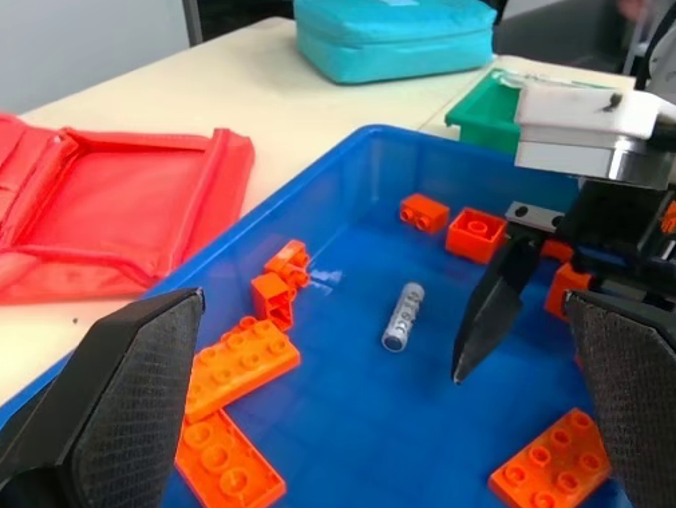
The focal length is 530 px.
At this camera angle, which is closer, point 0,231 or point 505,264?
point 505,264

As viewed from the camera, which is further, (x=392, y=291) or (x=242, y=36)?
(x=242, y=36)

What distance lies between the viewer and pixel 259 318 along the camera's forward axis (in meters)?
0.299

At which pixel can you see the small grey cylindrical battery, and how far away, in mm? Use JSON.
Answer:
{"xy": [403, 316], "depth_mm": 290}

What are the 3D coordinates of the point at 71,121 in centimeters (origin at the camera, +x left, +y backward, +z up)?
(27.9, -54.8, 13.9)

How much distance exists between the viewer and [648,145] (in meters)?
0.167

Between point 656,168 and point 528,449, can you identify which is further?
point 528,449

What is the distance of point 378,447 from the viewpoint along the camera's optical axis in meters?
0.243

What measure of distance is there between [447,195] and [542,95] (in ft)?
0.708

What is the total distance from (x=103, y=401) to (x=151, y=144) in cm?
43.7

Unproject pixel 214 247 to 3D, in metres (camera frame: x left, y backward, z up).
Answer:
(0.064, -0.271, 0.003)

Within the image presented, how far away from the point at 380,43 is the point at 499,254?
0.434m

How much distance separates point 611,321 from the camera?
0.086 metres

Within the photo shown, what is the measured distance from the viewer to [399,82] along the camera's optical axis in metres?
0.651

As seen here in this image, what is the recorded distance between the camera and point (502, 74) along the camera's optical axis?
45.2 centimetres

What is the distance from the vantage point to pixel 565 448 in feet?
0.754

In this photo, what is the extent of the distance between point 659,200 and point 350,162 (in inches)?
8.09

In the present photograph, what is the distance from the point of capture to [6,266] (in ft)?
1.020
